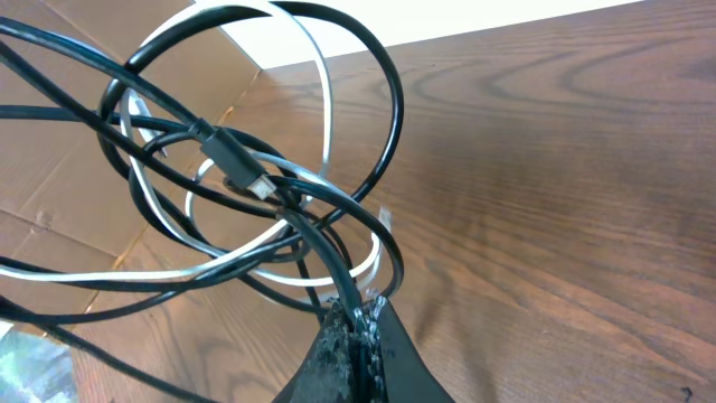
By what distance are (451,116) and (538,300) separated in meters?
0.251

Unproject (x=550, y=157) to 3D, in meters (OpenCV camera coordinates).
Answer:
(0.187, -0.040, 0.344)

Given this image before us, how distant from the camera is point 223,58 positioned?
3.053ft

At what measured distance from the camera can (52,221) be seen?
2.530 ft

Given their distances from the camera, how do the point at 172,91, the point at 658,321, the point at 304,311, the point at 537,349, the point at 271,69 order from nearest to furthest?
the point at 658,321 → the point at 537,349 → the point at 304,311 → the point at 172,91 → the point at 271,69

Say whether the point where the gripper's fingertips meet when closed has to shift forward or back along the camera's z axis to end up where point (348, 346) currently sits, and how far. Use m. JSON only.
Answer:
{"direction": "back", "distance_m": 0.021}

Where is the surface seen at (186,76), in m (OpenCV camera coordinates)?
(-0.412, -0.301, 0.884)

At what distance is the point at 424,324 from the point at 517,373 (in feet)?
0.285

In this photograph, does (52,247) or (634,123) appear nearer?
(634,123)

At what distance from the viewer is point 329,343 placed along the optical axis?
0.245 feet

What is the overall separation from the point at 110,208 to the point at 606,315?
948 mm

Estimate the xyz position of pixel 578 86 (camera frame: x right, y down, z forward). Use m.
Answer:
(0.228, -0.115, 0.366)

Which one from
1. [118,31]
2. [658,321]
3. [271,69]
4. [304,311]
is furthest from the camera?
[271,69]

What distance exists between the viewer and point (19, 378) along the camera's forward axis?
0.798 metres

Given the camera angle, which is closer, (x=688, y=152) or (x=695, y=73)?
(x=688, y=152)

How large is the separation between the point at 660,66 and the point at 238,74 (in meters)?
0.891

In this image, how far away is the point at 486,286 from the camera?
0.316 metres

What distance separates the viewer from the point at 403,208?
1.380 feet

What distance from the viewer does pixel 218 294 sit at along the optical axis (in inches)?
21.67

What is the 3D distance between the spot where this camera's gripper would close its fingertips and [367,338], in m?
0.019

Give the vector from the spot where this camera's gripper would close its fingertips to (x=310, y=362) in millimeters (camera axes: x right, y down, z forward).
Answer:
(-8, -4, -27)

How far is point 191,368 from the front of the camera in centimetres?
49.6

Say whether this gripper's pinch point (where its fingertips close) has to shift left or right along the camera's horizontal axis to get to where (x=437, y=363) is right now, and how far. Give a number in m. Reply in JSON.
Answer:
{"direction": "right", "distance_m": 0.071}

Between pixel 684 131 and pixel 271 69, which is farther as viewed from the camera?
pixel 271 69

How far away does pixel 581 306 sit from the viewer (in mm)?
266

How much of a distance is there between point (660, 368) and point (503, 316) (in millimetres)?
99

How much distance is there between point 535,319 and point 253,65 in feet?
3.066
